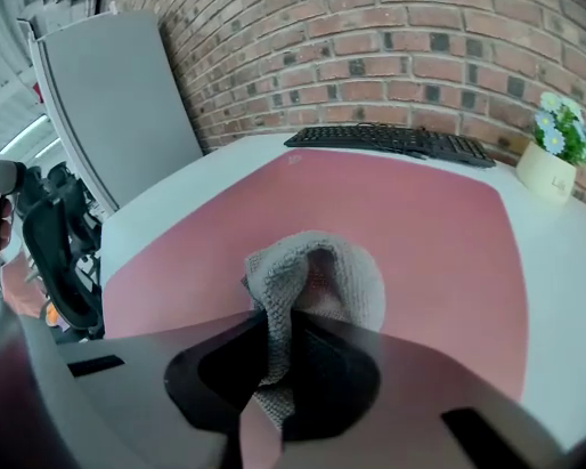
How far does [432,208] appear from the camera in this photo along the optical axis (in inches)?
6.60

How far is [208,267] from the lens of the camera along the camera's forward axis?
0.161 meters

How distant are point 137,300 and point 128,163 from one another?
717 mm

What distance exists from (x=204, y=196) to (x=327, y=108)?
1.333 ft

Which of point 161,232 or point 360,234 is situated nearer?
point 360,234

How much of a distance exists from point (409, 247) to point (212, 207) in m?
0.256

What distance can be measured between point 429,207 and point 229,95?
0.740 m

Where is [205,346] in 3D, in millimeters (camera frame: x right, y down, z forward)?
(-34, 46, 58)

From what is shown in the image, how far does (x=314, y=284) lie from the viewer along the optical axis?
4.10 inches

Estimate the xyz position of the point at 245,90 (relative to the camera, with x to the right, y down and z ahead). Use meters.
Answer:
(-0.162, -0.512, 0.483)

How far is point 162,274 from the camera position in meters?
0.162

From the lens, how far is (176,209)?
0.266 m

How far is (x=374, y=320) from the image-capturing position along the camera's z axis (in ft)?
0.340

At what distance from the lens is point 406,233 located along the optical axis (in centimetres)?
15.1

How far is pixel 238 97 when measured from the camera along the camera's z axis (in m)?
0.518

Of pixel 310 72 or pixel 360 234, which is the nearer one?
pixel 360 234

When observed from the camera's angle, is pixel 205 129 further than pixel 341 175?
Yes
